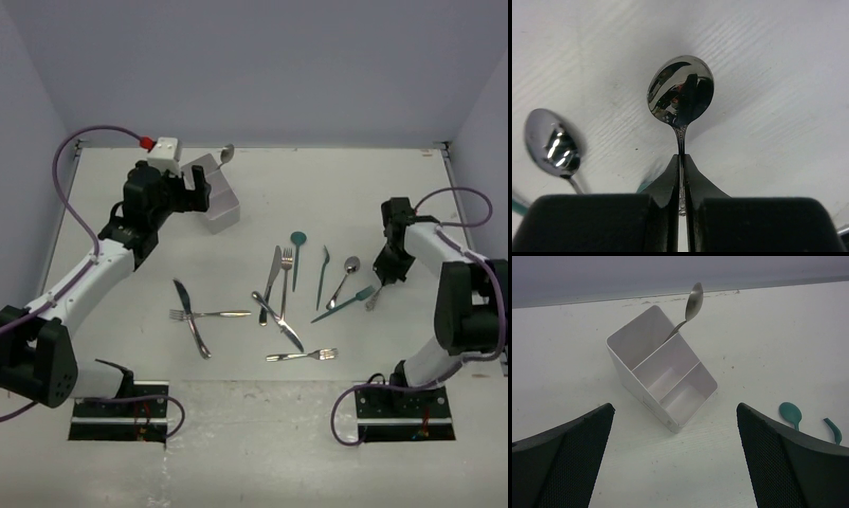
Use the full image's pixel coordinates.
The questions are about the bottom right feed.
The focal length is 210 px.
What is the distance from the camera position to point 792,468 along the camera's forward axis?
6.4 centimetres

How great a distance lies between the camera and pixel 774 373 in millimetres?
434

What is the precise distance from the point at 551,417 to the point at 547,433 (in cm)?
29.6

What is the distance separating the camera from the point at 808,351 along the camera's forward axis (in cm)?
47.1

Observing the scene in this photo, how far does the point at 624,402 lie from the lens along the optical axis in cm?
36.5

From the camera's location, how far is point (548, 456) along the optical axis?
0.257ft

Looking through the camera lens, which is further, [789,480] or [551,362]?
[551,362]

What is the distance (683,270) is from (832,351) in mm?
399

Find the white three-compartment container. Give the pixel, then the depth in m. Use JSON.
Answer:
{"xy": [665, 376], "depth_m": 0.391}

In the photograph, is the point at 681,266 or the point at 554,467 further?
the point at 681,266

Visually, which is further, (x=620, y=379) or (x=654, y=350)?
(x=654, y=350)

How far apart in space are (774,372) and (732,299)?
8.21 inches

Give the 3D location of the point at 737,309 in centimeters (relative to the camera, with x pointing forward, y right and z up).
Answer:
(48.9, 12.7, 17.7)

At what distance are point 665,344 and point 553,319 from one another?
27.3cm

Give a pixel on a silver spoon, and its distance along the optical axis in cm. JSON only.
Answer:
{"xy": [691, 305], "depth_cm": 26.3}

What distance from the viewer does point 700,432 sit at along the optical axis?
0.365m

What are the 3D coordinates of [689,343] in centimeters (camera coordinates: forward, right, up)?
(43.3, 1.1, 8.5)

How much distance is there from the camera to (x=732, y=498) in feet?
1.082

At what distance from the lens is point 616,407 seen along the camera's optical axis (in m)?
0.361
